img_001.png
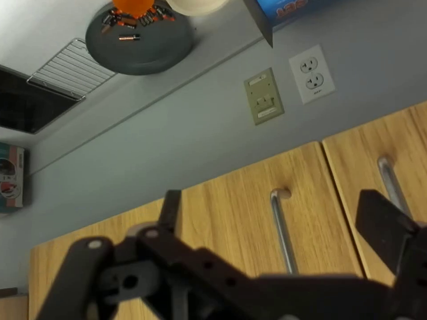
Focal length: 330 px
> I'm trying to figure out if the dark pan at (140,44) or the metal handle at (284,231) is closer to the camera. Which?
the metal handle
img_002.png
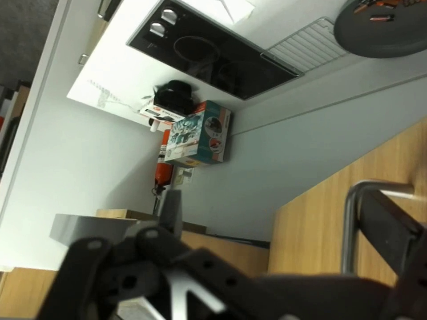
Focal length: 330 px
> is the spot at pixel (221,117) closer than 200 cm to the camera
yes
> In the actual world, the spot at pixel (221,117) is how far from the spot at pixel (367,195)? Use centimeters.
about 125 cm
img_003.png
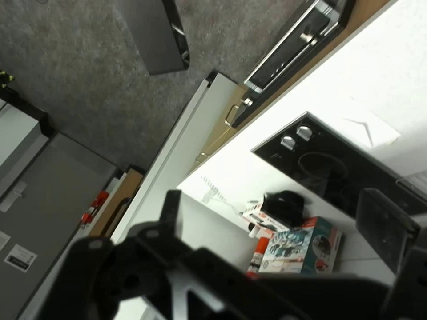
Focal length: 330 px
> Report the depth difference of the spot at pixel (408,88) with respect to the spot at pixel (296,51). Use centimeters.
about -28 cm
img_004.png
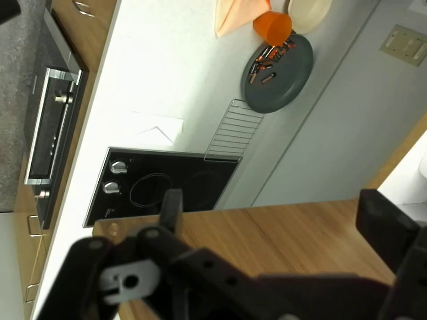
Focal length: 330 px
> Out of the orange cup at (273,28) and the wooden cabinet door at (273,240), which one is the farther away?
the orange cup
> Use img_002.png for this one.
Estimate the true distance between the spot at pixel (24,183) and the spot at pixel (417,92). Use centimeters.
about 157 cm
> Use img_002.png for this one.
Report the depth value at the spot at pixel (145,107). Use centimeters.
about 145 cm
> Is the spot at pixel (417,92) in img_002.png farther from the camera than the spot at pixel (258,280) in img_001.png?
yes
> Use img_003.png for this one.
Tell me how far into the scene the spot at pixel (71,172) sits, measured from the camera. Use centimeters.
about 447 cm
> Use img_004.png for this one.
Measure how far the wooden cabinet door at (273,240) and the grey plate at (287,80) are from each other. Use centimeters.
about 73 cm
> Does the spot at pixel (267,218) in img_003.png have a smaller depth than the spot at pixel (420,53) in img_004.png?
no
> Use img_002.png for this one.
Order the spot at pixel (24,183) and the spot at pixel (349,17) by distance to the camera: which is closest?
the spot at pixel (349,17)
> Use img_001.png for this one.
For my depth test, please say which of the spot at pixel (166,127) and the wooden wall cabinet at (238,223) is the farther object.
the spot at pixel (166,127)
